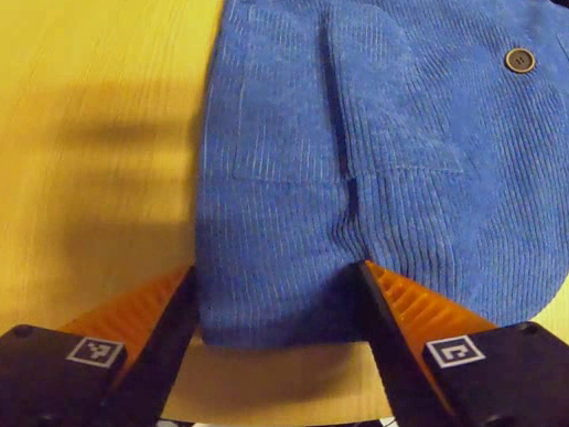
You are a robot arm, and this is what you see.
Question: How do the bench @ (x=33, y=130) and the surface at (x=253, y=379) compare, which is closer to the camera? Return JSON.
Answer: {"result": "surface at (x=253, y=379)"}

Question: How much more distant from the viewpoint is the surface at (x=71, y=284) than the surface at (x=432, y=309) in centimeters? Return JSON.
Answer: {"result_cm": 5.1}

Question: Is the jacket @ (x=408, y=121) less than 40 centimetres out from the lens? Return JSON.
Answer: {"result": true}

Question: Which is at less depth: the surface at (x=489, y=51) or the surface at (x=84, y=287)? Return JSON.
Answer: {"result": "surface at (x=84, y=287)"}

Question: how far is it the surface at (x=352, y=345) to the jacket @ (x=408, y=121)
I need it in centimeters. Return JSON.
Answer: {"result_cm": 12.7}

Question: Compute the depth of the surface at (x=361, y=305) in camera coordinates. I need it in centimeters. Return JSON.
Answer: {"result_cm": 13.7}

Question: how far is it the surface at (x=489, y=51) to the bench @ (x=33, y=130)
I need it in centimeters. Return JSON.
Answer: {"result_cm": 31.1}

